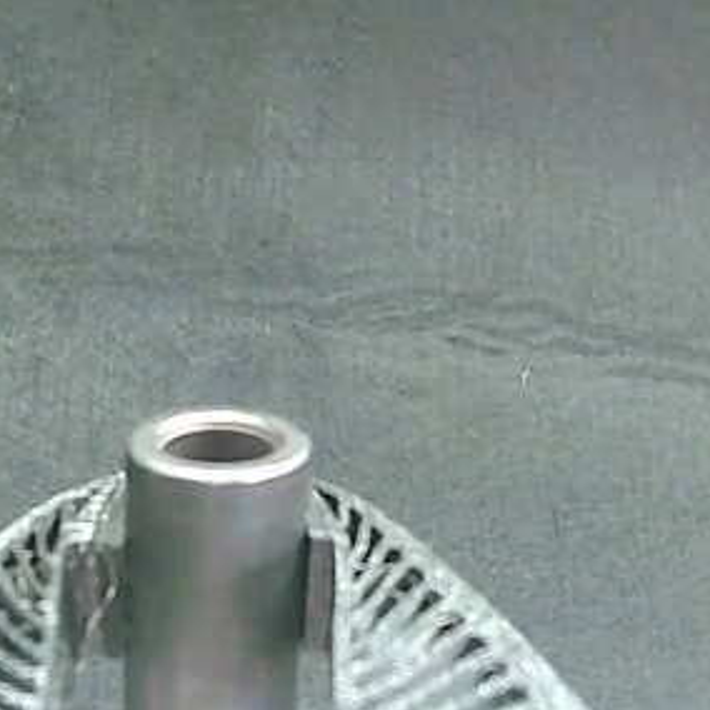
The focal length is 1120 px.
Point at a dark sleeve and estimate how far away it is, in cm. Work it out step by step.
Location: (216, 611)
Endpoints: (116, 594), (306, 606)
Size in pixels = √((306 - 116)² + (606 - 594)²) = 190 px
Real size ≈ 2.1 cm
Depth = focal length × real size / size in pixels = 1120 × 2.1 / 190 = 12.4 cm
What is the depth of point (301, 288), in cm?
29.0
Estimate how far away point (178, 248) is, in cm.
28.2
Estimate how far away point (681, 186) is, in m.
0.35
